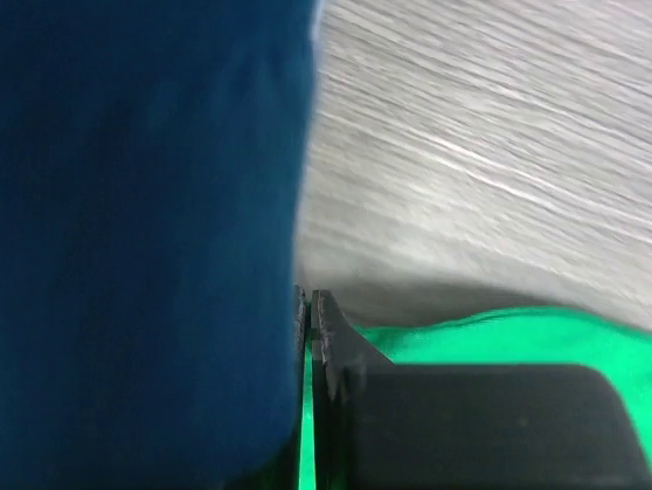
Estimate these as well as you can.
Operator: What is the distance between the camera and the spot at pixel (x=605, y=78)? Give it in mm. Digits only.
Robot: 167
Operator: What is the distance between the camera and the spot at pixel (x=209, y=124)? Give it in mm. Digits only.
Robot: 153
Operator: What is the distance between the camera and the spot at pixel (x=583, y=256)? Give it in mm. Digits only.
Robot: 182
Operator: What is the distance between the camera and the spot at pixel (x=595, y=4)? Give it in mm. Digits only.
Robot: 160
